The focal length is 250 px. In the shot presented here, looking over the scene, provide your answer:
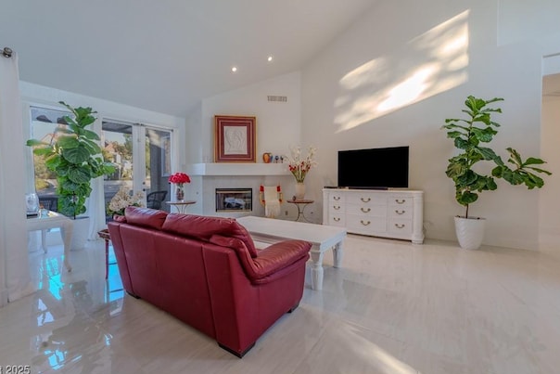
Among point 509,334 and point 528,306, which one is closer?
point 509,334

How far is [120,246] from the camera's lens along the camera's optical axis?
2.24 m

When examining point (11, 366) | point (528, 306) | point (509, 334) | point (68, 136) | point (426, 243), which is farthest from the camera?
point (426, 243)

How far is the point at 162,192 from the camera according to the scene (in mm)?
5540

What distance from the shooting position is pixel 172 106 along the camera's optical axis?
5386 mm

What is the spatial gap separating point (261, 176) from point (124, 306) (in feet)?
13.4

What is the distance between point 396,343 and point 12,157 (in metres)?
3.61

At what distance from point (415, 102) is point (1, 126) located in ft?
18.4

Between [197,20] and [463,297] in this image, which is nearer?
[463,297]

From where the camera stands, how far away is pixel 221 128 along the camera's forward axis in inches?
220

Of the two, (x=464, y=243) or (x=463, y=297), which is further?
(x=464, y=243)

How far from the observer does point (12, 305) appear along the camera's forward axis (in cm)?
213

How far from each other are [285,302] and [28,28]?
411cm

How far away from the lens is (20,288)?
227cm

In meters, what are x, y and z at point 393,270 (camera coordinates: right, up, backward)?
(1.35, -0.99, -2.97)

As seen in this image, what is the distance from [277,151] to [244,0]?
3062 mm

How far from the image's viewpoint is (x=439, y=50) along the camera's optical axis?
4249mm

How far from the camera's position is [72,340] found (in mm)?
1682

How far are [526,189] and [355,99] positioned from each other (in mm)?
3150

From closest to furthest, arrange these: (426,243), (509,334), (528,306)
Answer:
1. (509,334)
2. (528,306)
3. (426,243)

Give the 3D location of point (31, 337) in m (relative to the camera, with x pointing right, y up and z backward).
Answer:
(-1.76, -1.06, -1.72)

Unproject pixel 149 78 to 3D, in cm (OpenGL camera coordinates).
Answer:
(-233, 194, -429)

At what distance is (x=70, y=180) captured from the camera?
11.3ft
